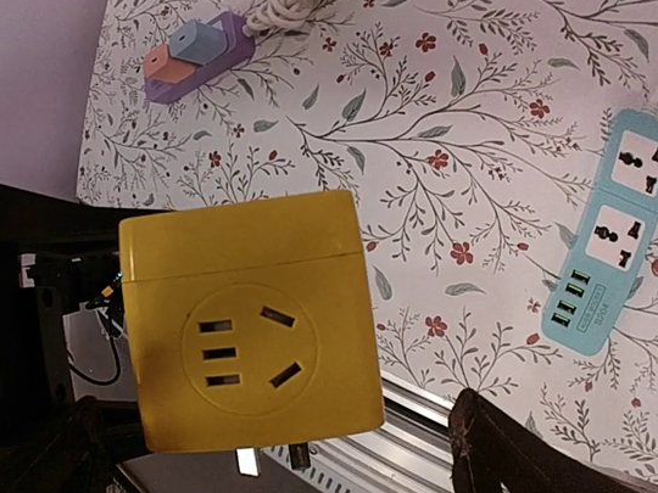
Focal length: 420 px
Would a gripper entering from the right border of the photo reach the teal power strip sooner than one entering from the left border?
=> yes
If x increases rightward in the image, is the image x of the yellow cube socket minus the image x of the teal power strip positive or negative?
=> negative
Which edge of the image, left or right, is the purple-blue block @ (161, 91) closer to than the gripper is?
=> left
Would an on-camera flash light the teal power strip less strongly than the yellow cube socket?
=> yes
